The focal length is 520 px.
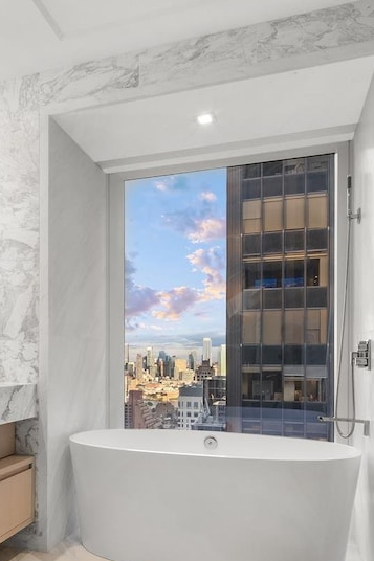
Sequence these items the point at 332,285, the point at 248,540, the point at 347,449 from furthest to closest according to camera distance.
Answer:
the point at 332,285, the point at 347,449, the point at 248,540

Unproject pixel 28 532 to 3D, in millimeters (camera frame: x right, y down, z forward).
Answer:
(-841, 1341, 2544)

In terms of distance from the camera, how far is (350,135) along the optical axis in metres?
3.17

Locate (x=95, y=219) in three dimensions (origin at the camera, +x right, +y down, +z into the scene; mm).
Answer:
(-596, -382, 3422)

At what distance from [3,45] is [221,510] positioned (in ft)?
8.17

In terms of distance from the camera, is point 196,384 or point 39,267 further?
point 196,384

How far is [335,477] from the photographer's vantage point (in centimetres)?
222

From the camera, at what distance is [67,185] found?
304cm

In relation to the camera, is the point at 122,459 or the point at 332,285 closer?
the point at 122,459

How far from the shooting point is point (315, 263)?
10.7 feet

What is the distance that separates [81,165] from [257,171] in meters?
1.09

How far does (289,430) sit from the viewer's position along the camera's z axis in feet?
10.2

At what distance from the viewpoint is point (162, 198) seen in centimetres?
359

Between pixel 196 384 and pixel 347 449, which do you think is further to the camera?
pixel 196 384

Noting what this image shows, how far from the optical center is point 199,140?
10.6 ft

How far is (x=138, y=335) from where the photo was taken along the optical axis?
11.4 ft

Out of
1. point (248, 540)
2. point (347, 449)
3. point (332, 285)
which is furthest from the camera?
point (332, 285)

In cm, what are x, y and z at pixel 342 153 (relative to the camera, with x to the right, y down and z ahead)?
(89, -72, 326)

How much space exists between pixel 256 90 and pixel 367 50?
498 millimetres

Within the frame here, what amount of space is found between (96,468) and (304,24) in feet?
7.53

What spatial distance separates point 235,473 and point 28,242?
1.61m

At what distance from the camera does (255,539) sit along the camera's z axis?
2.21m

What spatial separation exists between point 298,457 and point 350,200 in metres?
1.50
